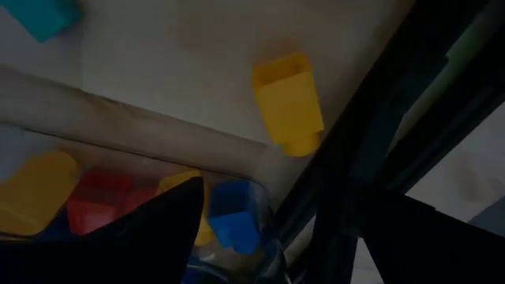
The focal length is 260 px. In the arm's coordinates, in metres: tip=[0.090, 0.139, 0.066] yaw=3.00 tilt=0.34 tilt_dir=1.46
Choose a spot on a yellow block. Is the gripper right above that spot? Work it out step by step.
Yellow block: pixel (289, 102)
Where the gripper would land: (273, 125)
Error right in the picture ~ 0.008 m
Error up in the picture ~ 0.014 m
Picture right, in the arm's axes = (cos(yaw), sin(yaw)) = (cos(3.00), sin(3.00)) = (-0.990, 0.141)
Picture up, in the arm's axes = (-sin(yaw), cos(yaw)) = (-0.141, -0.990)
Move = error right * picture right + error up * picture up = 0.008 * (-0.990, 0.141) + 0.014 * (-0.141, -0.990) = (-0.010, -0.013) m
Goal = tip + move = (0.090, 0.139) + (-0.010, -0.013) = (0.080, 0.126) m
Length of the move = sqrt((-0.010)**2 + (-0.013)**2) = 0.016 m
Lined up (within 0.02 m)? 0.016 < 0.02, so yes
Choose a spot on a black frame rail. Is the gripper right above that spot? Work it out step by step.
Black frame rail: pixel (379, 118)
Where the gripper would land: (273, 125)
Error right in the picture ~ 0.060 m
Error up in the picture ~ 0.002 m
Picture right, in the arm's axes = (cos(yaw), sin(yaw)) = (cos(3.00), sin(3.00)) = (-0.990, 0.141)
Picture up, in the arm's axes = (-sin(yaw), cos(yaw)) = (-0.141, -0.990)
Move = error right * picture right + error up * picture up = 0.060 * (-0.990, 0.141) + 0.002 * (-0.141, -0.990) = (-0.060, 0.006) m
Goal = tip + move = (0.090, 0.139) + (-0.060, 0.006) = (0.030, 0.145) m
Length of the move = sqrt((-0.060)**2 + 0.006**2) = 0.060 m
Lined up (within 0.02 m)? 0.060 >= 0.02, so no
